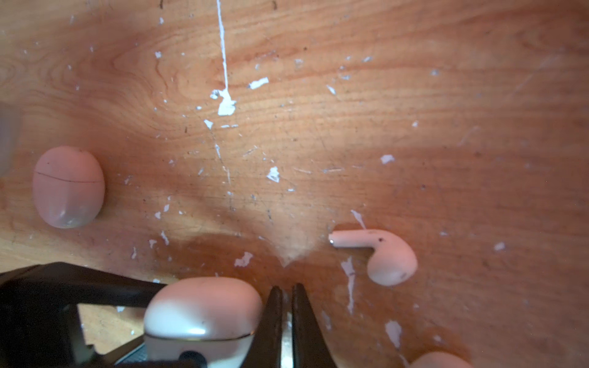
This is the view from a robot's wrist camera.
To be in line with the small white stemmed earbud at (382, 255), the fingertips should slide 3.5 cm right.
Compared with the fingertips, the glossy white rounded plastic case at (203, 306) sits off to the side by 3.4 cm left.
